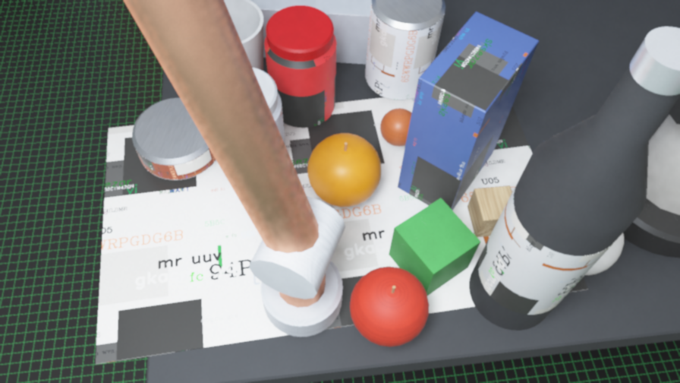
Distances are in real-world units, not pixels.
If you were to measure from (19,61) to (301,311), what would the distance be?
1406 millimetres

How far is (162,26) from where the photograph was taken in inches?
10.10

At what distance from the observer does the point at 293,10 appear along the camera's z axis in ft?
1.854

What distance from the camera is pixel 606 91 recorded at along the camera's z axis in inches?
26.50

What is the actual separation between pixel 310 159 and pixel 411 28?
160 millimetres

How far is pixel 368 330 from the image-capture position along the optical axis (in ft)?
1.556

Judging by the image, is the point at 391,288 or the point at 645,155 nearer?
the point at 645,155

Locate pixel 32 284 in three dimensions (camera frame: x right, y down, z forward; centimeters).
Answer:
(-63.8, 19.3, 121.8)

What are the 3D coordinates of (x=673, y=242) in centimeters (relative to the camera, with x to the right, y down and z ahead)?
(30.5, 4.6, 53.6)

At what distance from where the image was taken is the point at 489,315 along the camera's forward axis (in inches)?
20.33

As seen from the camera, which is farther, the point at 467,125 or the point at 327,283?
the point at 327,283

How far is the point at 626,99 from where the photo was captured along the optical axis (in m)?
0.306

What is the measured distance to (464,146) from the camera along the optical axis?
1.595 feet

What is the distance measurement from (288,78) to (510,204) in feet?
0.830

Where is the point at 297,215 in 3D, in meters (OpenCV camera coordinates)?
(-0.028, 0.016, 0.384)

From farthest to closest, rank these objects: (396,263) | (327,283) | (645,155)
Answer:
(396,263), (327,283), (645,155)

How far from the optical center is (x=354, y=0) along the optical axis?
63.8cm

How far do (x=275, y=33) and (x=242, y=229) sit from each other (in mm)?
188

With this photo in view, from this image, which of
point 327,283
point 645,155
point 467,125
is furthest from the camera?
point 327,283

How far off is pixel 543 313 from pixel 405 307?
119mm

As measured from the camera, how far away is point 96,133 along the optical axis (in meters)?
1.428

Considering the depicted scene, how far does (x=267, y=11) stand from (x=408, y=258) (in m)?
0.309

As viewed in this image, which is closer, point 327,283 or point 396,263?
point 327,283
